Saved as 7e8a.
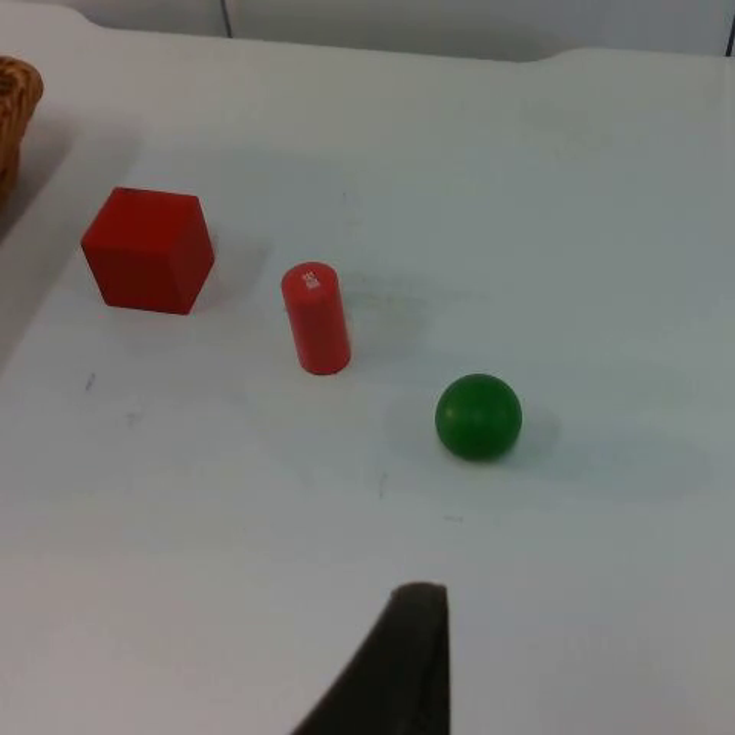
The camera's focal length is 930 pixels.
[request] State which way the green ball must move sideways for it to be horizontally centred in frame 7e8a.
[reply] Left.
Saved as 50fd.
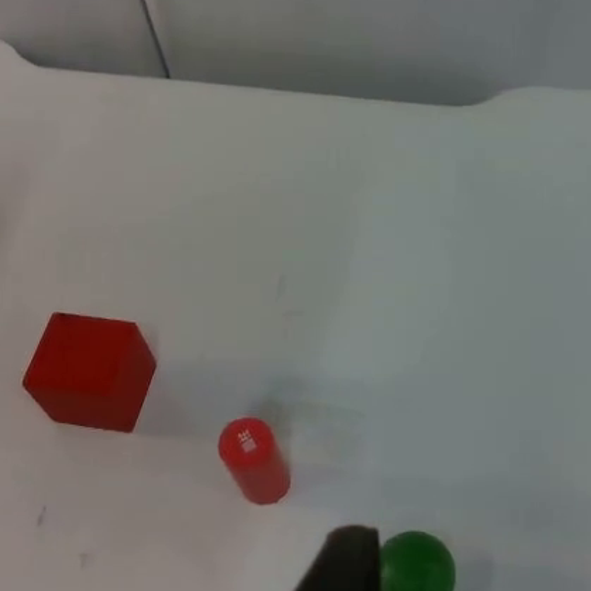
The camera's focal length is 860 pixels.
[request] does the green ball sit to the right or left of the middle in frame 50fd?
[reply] Right.
